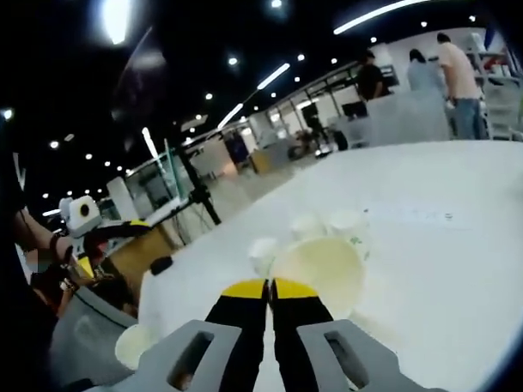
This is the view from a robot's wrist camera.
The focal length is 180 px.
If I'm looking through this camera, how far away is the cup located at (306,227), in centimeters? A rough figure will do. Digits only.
28
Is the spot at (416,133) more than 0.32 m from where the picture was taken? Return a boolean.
True
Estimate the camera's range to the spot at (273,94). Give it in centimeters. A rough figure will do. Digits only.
519
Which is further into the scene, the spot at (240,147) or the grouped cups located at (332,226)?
spot at (240,147)
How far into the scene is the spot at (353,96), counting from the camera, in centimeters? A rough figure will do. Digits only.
445
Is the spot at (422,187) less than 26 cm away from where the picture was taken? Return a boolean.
False
